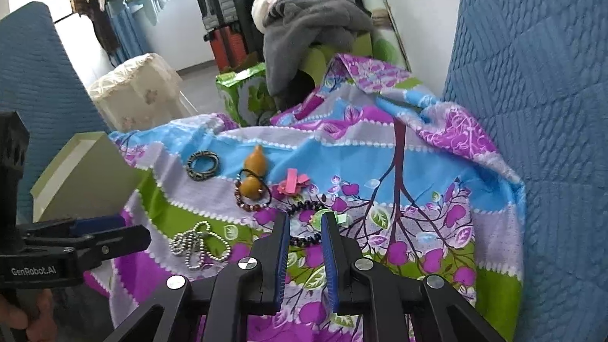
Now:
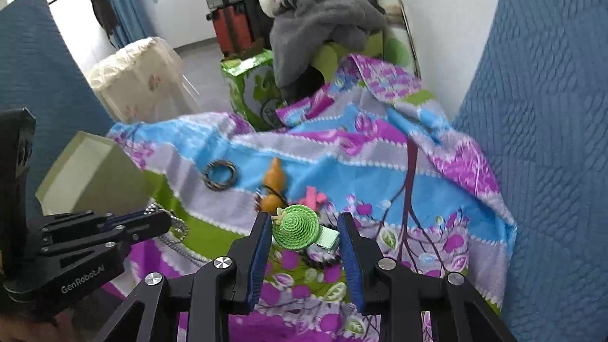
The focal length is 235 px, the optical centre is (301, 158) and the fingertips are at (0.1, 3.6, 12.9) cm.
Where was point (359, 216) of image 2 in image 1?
[345, 196]
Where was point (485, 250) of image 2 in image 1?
[492, 219]
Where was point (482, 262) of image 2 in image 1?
[490, 232]
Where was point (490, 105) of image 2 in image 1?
[473, 68]
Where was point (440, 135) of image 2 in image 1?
[427, 109]
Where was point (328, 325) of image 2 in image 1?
[308, 316]
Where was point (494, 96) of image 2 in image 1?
[475, 57]
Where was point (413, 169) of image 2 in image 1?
[401, 146]
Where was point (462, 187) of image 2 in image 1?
[456, 153]
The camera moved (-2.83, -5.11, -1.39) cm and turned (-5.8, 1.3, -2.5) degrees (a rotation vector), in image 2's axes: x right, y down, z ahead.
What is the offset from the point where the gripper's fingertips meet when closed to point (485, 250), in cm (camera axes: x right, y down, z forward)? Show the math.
Same point in image 1: (492, 219)
Lens distortion: too large to triangulate
Depth ~ 18.0 cm
Right of the camera ~ 19.8 cm
Down from the camera ~ 9.9 cm
From the fingertips = (right, down, depth) - fingertips = (19.8, 9.9, 18.0) - (0.1, 3.6, 12.9) = (19.7, 6.3, 5.1) cm
Between the fingers? no
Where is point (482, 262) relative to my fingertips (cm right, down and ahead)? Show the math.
Same point in image 1: (490, 232)
Lens distortion: too large to triangulate
Depth ~ 17.2 cm
Right of the camera ~ 18.8 cm
Down from the camera ~ 10.8 cm
From the fingertips = (right, down, depth) - fingertips = (18.8, 10.8, 17.2) - (0.1, 3.6, 12.9) = (18.7, 7.2, 4.3) cm
Between the fingers? no
